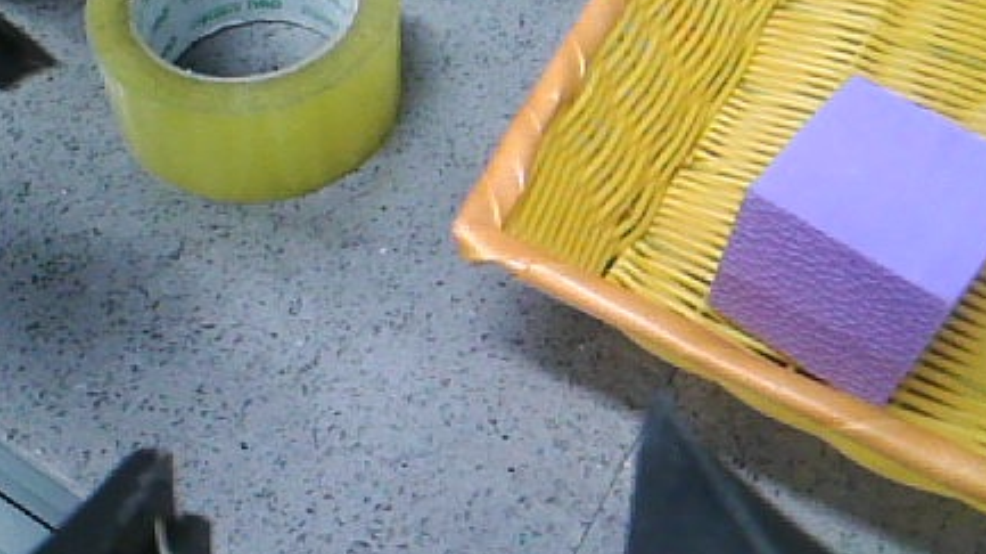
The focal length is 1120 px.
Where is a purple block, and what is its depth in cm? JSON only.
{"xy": [875, 220], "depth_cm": 30.4}
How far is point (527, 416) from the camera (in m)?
0.349
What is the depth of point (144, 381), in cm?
36.1
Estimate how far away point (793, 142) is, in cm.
32.1
